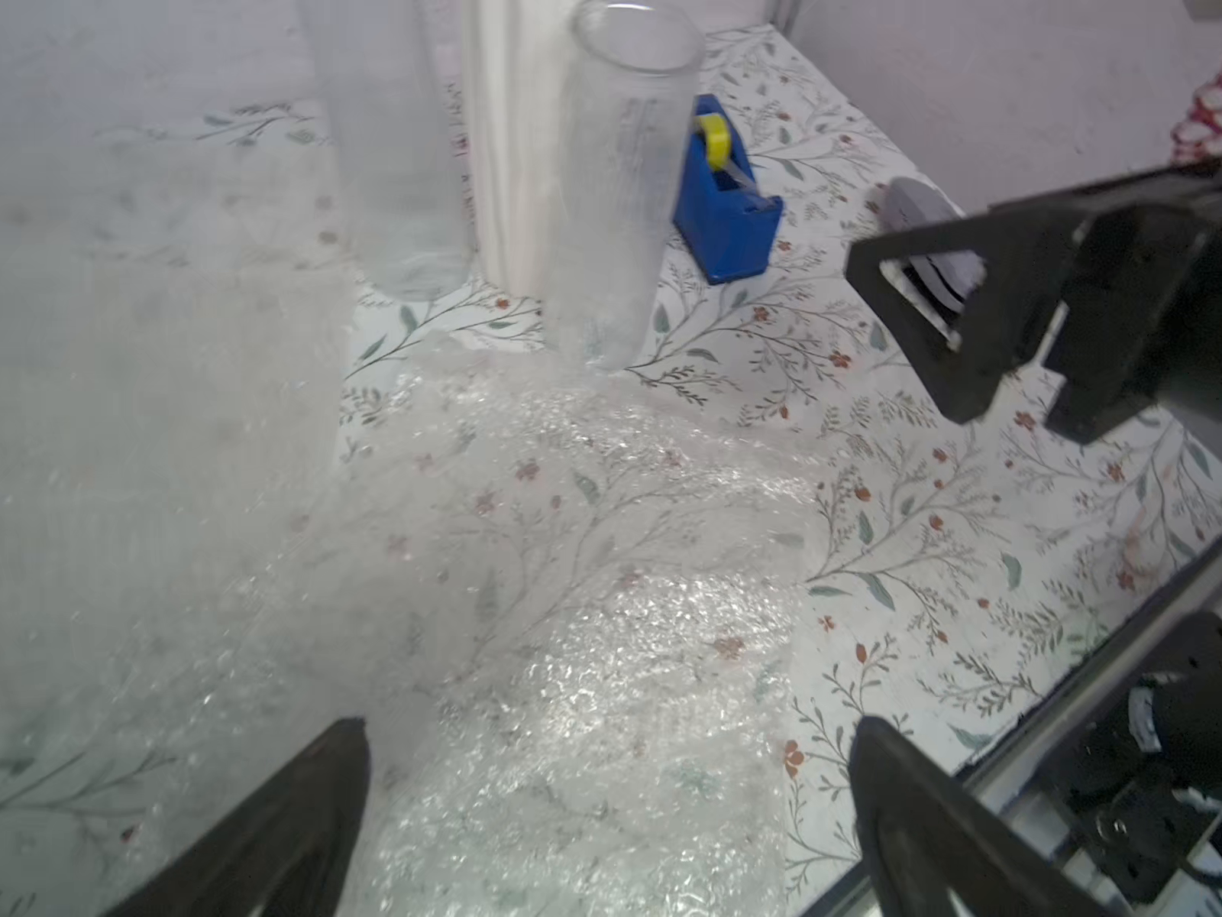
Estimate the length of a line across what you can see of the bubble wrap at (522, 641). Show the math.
Actual size: about 30.8 cm
Edges: (255, 615), (786, 667)
Apparent size = sqrt((786 - 255)^2 + (667 - 615)^2) = 534 px
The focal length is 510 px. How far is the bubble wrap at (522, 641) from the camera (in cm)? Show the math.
Distance = focal length * actual size / apparent size = 510 * 30.8 / 534 = 29.4 cm
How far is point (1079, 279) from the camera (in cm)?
14.6
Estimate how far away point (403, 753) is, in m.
0.268
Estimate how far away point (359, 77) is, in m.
0.269
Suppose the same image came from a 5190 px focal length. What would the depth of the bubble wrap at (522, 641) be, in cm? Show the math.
Distance = focal length * actual size / apparent size = 5190 * 30.8 / 534 = 299.3 cm
